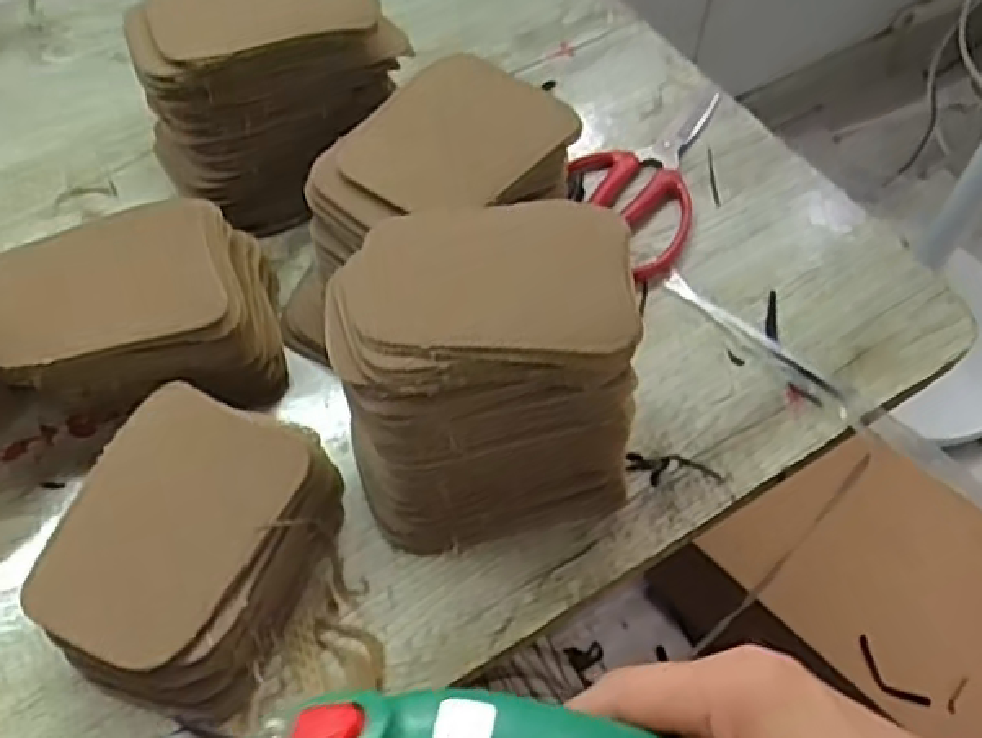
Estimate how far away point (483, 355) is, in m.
0.384
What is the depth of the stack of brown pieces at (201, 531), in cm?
42.3
